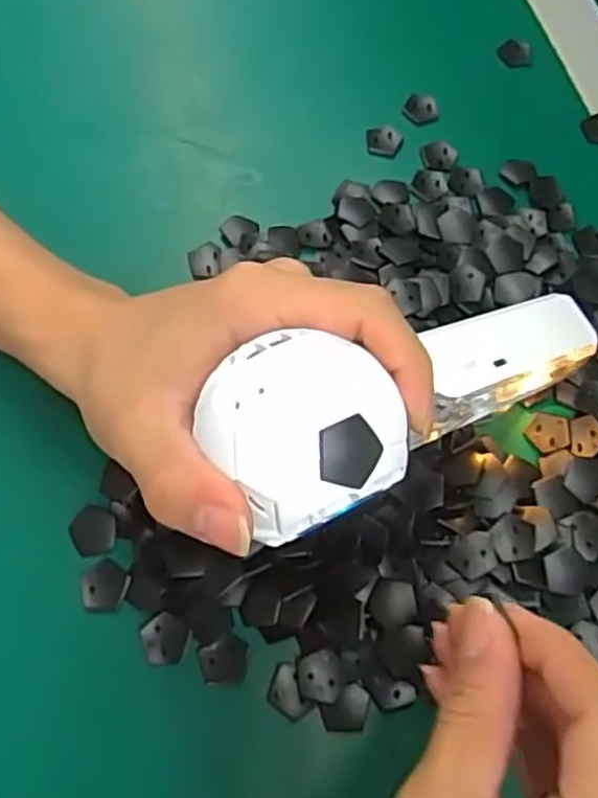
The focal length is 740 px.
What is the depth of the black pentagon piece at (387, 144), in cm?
39.0
